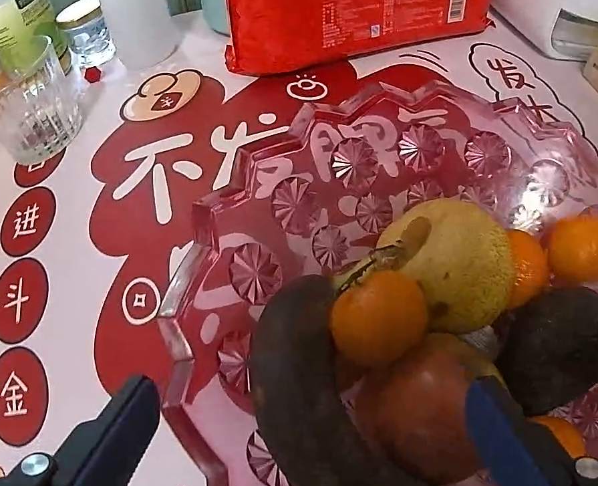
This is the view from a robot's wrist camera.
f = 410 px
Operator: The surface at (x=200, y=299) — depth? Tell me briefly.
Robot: The distance from the camera to the surface at (x=200, y=299) is 16.4 cm.
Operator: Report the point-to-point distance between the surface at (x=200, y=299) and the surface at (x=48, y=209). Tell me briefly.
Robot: The surface at (x=200, y=299) and the surface at (x=48, y=209) are 19.3 cm apart.
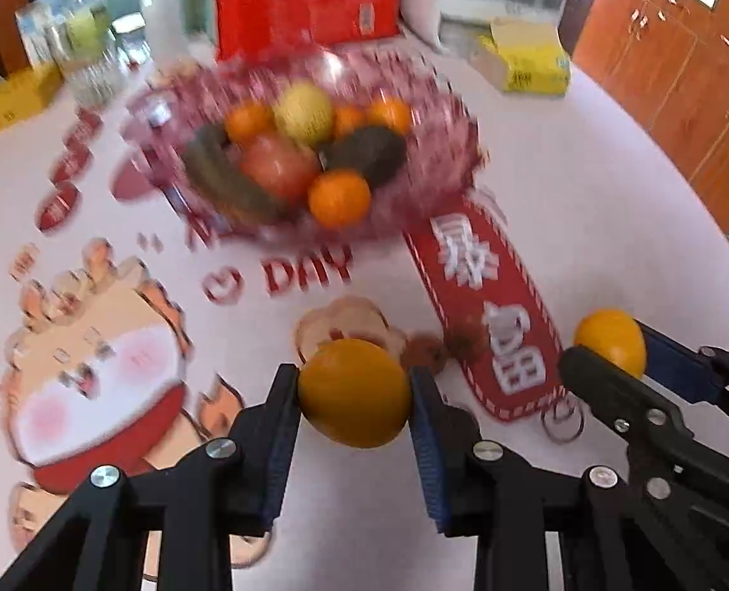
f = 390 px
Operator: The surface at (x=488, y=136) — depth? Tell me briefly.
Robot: The distance from the camera to the surface at (x=488, y=136) is 41.6 cm.
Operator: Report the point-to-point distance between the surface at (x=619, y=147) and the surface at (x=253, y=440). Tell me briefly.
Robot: The surface at (x=619, y=147) and the surface at (x=253, y=440) are 61.3 cm apart.
